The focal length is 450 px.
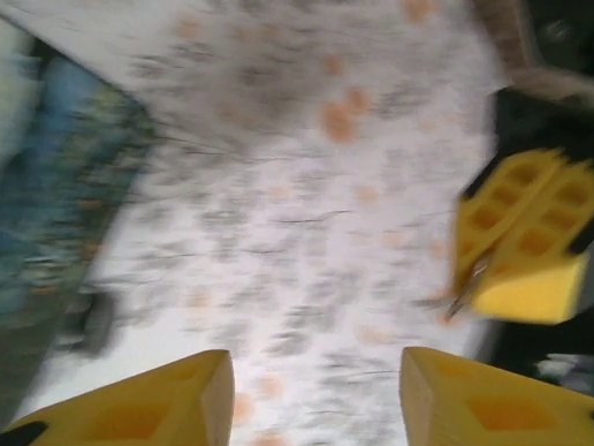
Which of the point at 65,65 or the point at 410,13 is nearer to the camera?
the point at 65,65

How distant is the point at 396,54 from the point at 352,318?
0.279m

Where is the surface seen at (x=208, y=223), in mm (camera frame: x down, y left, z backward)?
(0, 56, -290)

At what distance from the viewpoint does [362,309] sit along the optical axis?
360 millimetres

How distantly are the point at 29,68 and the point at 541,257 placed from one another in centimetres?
20.0

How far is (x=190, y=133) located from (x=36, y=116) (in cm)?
12.9

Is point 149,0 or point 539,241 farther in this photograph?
point 149,0

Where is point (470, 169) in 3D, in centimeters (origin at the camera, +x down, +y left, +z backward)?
(-6.1, -20.0, -50.8)

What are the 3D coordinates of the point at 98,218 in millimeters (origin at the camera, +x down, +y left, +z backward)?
(-2, 78, -177)

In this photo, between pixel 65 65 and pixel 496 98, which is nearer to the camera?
pixel 65 65

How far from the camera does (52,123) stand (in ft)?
0.564

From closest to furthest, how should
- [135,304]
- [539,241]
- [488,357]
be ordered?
[539,241] < [135,304] < [488,357]

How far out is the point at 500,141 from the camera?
0.202 meters

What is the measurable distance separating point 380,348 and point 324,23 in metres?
0.287

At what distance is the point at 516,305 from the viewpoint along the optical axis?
15.7 centimetres

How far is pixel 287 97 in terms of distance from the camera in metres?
0.352

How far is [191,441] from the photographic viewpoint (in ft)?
0.220

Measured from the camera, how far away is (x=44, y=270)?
6.38 inches

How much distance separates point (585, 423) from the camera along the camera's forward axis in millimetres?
61

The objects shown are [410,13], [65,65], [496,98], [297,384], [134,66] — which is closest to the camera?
[65,65]

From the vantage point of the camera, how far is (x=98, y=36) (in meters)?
0.266

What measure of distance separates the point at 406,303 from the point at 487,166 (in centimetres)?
23.5

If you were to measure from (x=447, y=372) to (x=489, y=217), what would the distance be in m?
0.107
